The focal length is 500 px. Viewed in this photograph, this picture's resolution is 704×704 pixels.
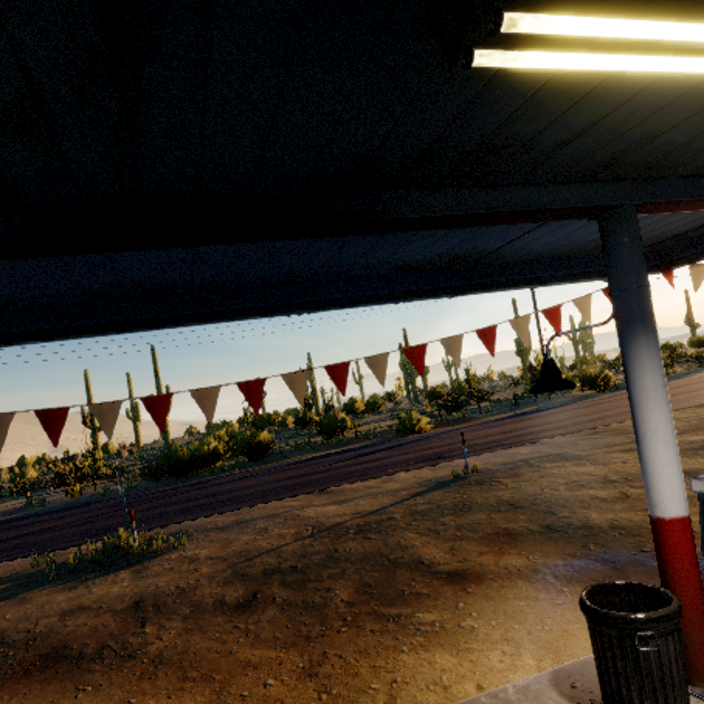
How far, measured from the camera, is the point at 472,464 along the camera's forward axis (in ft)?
47.3

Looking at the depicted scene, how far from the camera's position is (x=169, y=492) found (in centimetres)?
1829

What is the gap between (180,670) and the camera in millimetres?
5387

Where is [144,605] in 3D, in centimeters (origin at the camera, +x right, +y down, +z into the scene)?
(-329, 402, 731)

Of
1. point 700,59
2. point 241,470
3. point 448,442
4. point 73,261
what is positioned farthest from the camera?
point 241,470

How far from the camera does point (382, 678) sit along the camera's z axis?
4.84m

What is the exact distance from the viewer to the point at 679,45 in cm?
235

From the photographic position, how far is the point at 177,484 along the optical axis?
20.5m

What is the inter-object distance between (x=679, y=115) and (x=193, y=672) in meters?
6.71

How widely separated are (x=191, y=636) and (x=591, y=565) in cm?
559

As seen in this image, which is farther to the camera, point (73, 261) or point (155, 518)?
point (155, 518)

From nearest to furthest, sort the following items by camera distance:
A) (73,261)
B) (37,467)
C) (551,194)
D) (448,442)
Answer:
(73,261) → (551,194) → (448,442) → (37,467)

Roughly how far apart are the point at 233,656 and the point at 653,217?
6.85 meters

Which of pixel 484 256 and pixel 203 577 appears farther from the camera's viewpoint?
pixel 203 577

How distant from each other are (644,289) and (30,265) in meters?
4.79

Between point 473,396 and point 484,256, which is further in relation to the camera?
point 473,396

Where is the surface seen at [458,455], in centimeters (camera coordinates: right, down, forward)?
(335, 335, 1599)

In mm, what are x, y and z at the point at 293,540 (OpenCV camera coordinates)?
(-1186, 3786, 9590)

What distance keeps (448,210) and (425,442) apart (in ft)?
58.3

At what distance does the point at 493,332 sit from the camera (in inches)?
253

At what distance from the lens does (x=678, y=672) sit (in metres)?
3.48

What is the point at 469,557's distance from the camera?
7.64 meters

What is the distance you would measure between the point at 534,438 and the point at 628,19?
16.3 meters
